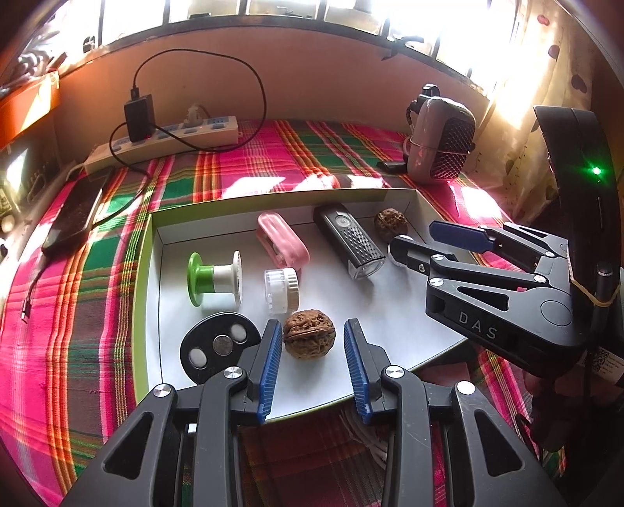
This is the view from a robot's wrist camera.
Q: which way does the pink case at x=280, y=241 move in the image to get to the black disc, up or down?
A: down
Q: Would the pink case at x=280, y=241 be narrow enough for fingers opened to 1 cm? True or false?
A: false
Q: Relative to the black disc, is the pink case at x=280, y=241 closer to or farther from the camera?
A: farther
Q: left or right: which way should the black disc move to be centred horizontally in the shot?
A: right
